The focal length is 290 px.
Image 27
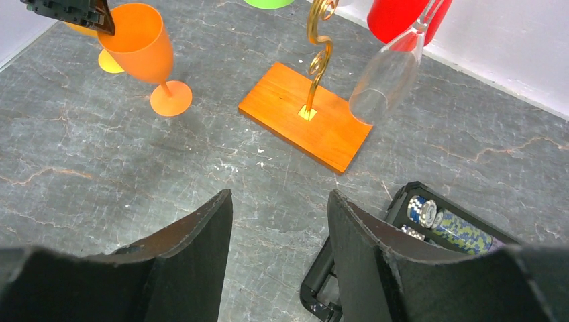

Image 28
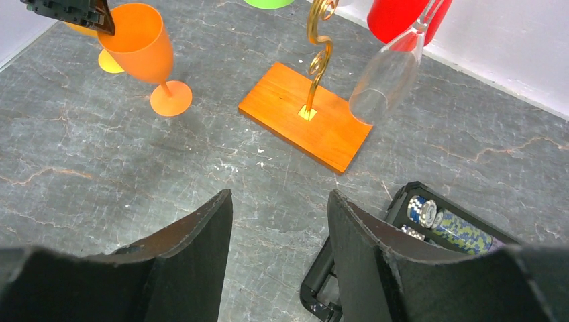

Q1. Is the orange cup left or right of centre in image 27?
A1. left

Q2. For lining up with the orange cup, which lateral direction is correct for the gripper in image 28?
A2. left

